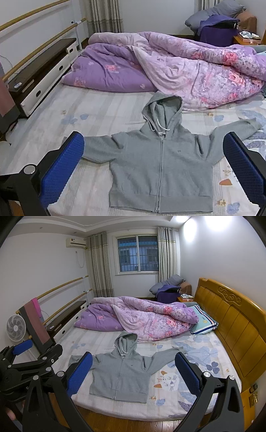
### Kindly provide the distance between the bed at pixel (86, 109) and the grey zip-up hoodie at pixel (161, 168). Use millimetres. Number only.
635

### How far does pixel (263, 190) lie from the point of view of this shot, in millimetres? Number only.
64

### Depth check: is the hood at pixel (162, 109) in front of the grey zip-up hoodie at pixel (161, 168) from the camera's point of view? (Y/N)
N

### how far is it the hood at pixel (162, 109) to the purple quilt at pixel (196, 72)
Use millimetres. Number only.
367

